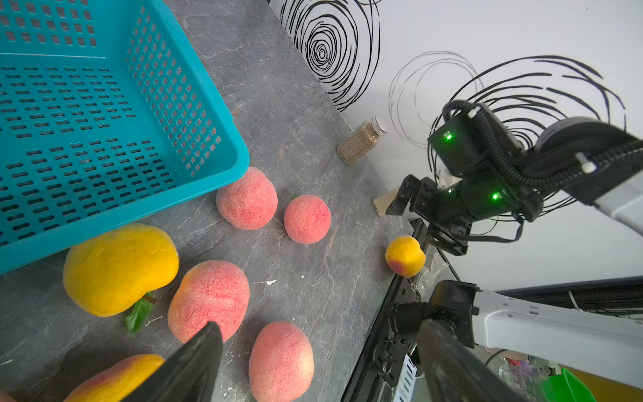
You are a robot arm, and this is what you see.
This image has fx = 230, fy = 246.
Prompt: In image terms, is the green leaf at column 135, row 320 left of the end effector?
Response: yes

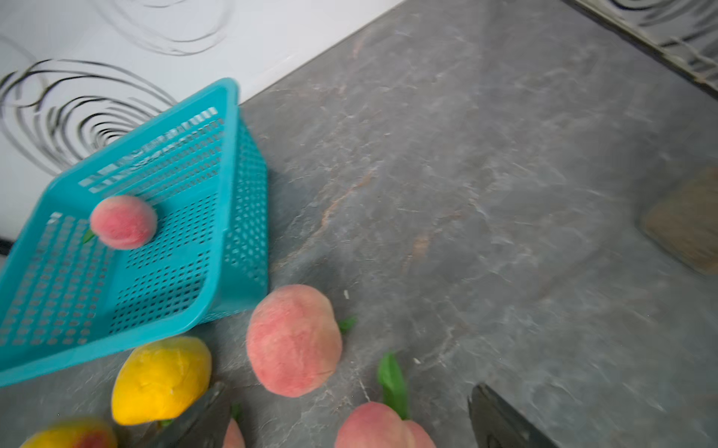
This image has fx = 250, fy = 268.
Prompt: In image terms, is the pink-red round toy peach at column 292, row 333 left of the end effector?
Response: yes

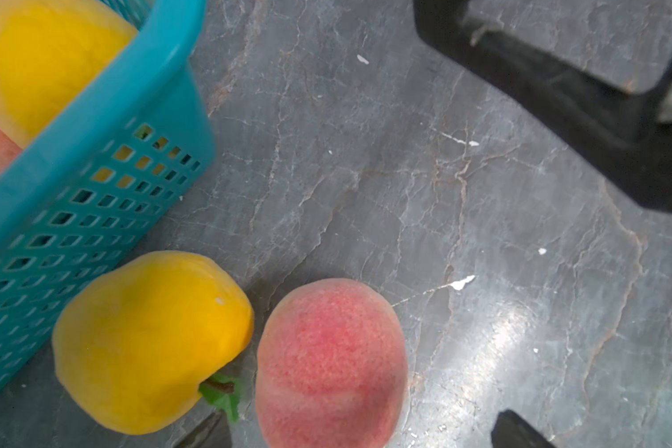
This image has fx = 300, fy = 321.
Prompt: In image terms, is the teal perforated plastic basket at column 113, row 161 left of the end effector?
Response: yes

